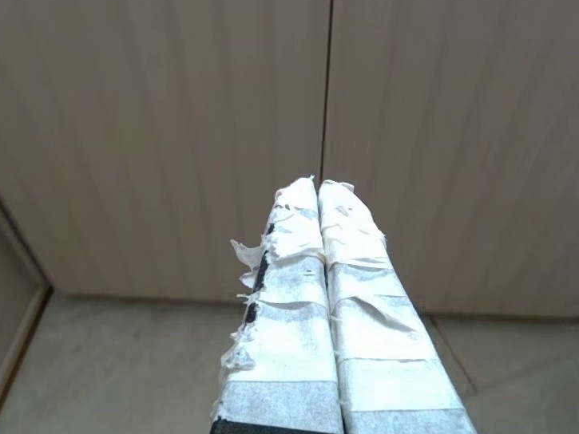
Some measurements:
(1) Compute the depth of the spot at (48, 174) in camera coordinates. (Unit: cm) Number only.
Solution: 65
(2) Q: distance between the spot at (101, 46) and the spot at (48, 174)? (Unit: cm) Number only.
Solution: 22
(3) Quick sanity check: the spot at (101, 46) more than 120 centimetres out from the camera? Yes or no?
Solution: no
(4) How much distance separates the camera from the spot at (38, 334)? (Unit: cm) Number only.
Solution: 86
